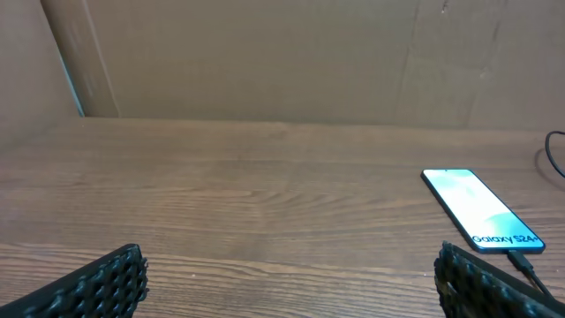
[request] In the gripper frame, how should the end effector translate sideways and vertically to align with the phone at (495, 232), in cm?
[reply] 24.0 centimeters right, 14.3 centimeters down
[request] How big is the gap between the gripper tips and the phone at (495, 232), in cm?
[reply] 33.4 centimeters
